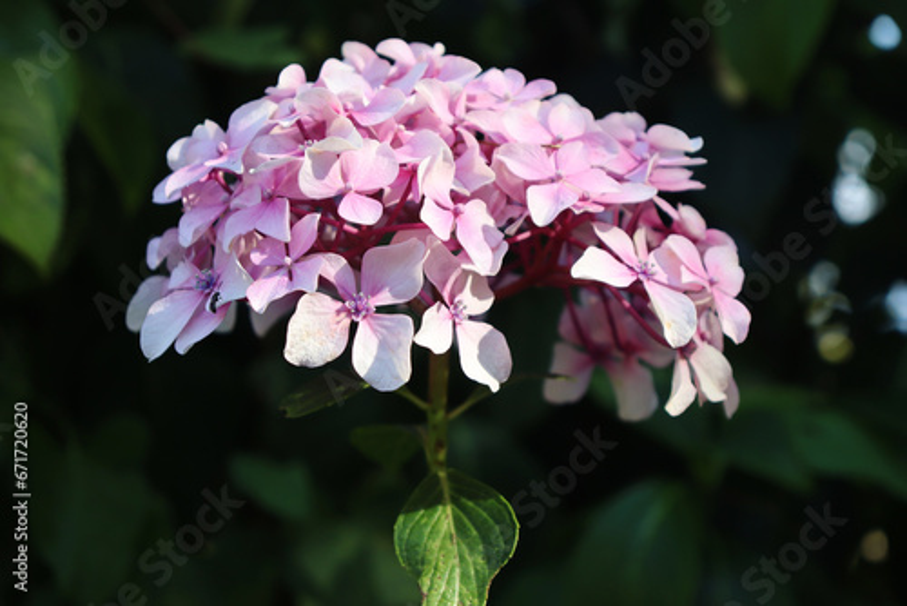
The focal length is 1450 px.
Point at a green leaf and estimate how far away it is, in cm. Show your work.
Position in the image: (245, 48)
Edges: (185, 44), (298, 51)
Size in pixels = √((298 - 185)² + (51 - 44)²) = 113 px
Real size ≈ 4.4 cm
Distance = focal length × real size / size in pixels = 1450 × 4.4 / 113 = 56.5 cm
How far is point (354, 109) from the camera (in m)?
0.322
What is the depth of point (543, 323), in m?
0.617
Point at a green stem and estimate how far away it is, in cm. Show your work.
Position in the image: (438, 414)
Edges: (438, 472), (441, 354)
Size in pixels = √((441 - 438)² + (472 - 354)²) = 118 px
Real size ≈ 2.8 cm
Distance = focal length × real size / size in pixels = 1450 × 2.8 / 118 = 34.4 cm
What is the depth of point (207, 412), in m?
0.663
